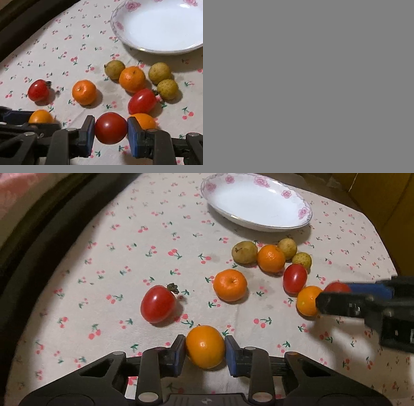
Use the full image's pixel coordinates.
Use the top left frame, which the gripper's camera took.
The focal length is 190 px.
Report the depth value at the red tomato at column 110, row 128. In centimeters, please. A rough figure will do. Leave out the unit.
13

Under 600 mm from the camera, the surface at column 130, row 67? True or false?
True.

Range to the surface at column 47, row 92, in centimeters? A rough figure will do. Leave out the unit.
28

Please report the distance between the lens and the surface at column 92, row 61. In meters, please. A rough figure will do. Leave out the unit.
0.31

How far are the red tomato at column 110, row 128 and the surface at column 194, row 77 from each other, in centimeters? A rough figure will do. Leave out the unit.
16

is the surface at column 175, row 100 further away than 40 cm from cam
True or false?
False.

